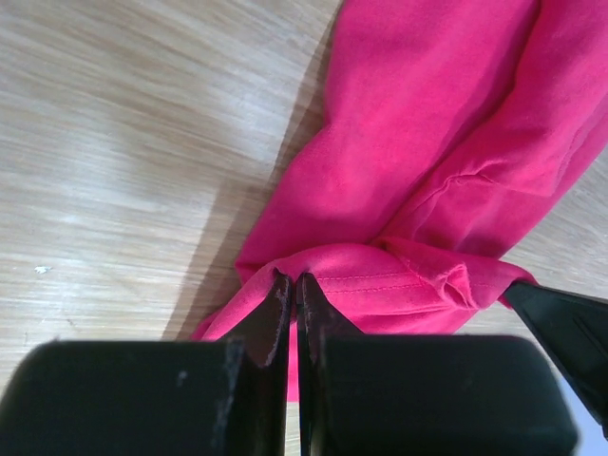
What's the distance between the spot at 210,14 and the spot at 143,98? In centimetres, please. 3.4 cm
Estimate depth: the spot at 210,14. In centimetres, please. 11.5 cm
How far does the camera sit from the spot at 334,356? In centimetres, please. 3.5 cm
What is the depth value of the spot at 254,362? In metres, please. 0.041 m
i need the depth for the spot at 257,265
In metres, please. 0.179 m
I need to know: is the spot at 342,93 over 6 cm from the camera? yes
